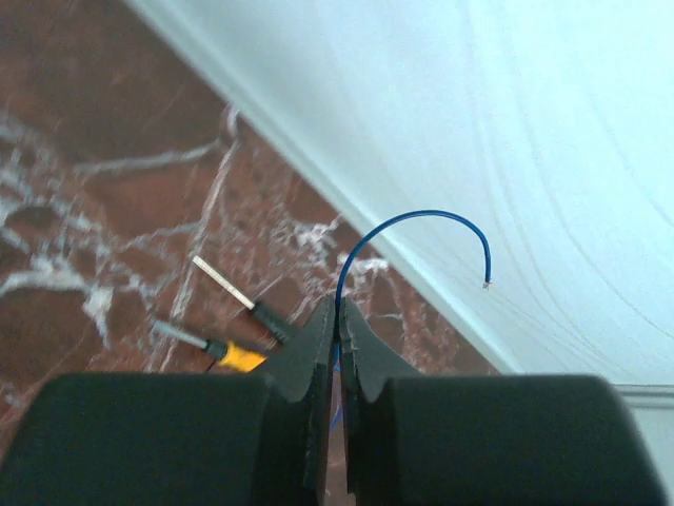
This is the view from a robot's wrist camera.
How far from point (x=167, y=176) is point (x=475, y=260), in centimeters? 37.6 centimeters
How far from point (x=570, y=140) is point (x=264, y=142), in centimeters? 28.0 centimeters
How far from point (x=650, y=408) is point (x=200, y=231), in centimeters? 75.1 centimeters
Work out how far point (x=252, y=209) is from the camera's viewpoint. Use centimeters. 38.6 centimeters
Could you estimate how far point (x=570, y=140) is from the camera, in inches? 13.8 inches
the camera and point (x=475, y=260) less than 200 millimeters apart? no
